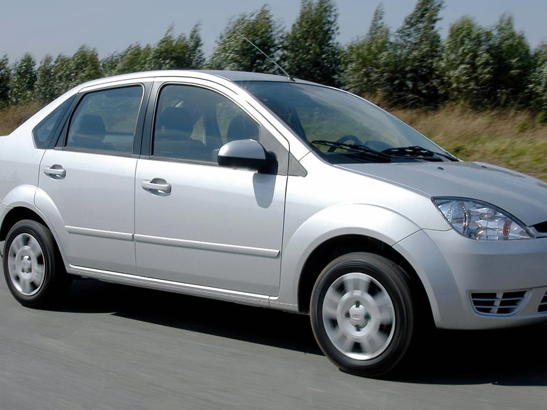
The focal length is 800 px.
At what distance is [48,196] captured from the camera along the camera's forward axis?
5891mm

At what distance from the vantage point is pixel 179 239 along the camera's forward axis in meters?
5.09

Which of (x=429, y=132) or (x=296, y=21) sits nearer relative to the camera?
(x=429, y=132)

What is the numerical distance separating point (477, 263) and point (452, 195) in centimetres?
40

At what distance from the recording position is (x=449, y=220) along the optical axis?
13.5 feet

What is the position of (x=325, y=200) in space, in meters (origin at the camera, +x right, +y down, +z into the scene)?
(0.29, -0.02, 4.47)

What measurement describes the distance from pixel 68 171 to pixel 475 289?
3105mm

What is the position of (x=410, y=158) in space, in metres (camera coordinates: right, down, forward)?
(0.87, -0.30, 5.06)

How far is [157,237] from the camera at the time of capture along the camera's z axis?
5.21 metres

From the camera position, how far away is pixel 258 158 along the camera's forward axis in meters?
4.69

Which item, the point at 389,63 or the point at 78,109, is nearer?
the point at 78,109

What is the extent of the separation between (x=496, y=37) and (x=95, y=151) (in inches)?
1202

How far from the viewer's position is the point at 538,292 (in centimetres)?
416

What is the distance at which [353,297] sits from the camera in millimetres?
4338

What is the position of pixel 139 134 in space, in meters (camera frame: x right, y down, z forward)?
(-0.92, -0.48, 5.51)

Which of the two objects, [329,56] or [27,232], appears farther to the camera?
[329,56]

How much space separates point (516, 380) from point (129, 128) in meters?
3.06

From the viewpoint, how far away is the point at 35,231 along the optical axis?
6.01 metres

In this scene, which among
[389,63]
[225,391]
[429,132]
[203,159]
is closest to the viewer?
[225,391]

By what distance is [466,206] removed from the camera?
4.16m

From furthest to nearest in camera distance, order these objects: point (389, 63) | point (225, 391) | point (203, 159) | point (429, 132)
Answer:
point (389, 63) → point (429, 132) → point (203, 159) → point (225, 391)

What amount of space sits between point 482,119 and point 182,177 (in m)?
16.7

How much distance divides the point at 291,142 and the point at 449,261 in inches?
48.8
